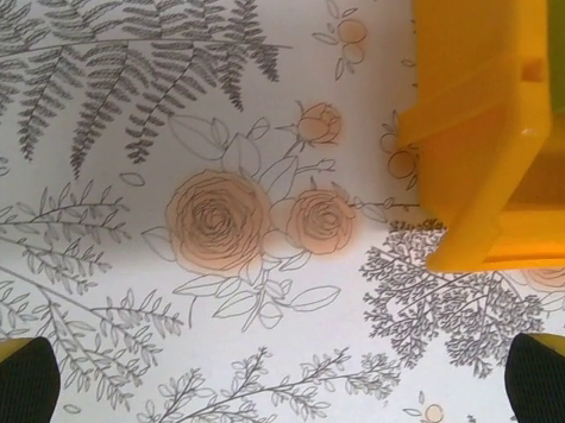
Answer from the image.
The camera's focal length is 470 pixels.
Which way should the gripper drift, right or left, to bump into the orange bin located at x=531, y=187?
right
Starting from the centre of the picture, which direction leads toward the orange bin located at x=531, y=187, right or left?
right
